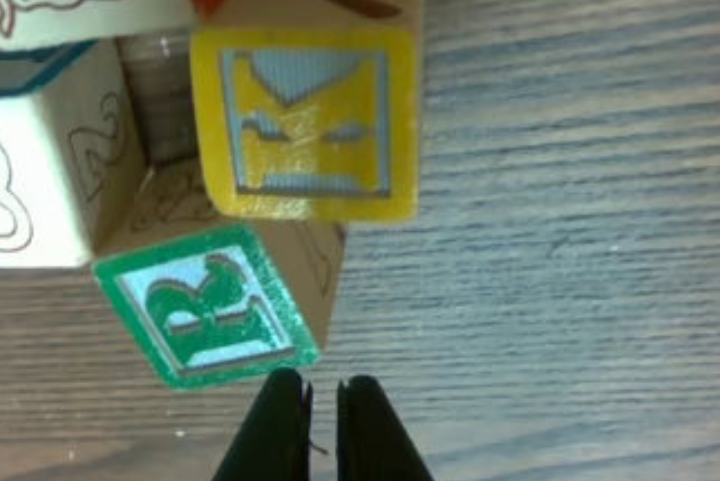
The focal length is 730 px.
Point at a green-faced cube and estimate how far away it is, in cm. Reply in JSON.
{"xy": [218, 283], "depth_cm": 11.4}
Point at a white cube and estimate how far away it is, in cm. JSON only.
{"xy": [3, 137], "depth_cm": 10.6}
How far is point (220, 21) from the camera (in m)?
0.096
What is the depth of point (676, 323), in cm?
14.4
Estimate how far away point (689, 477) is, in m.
0.164
